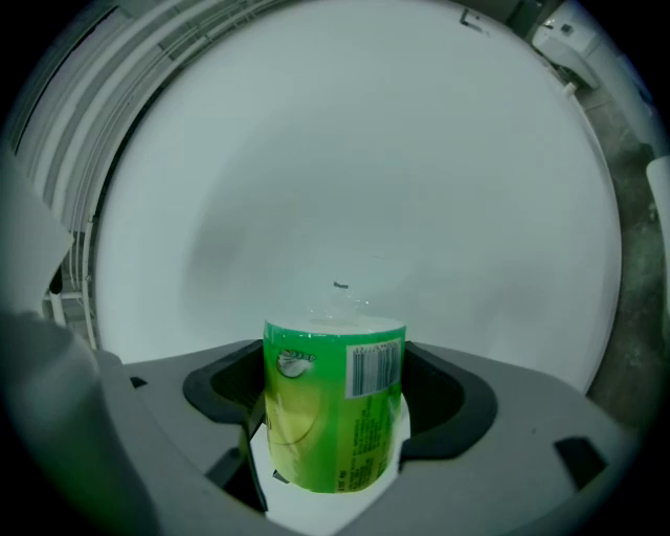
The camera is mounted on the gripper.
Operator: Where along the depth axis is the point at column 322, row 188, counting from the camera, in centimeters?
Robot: 16.8 centimetres
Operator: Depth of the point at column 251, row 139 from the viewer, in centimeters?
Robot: 18.3 centimetres
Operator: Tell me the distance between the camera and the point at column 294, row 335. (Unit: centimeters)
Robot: 6.1 centimetres
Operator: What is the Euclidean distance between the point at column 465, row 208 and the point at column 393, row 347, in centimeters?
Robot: 17.7 centimetres
